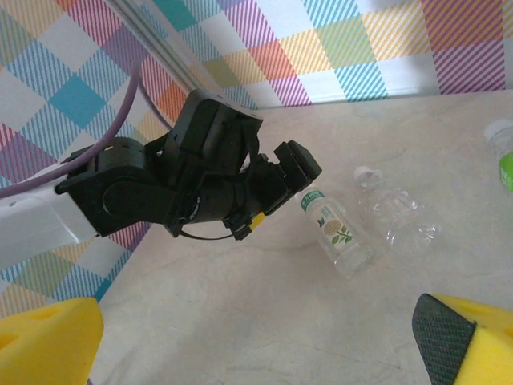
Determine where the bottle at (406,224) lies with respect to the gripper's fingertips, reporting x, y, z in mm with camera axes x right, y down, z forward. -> (207, 7, 330)
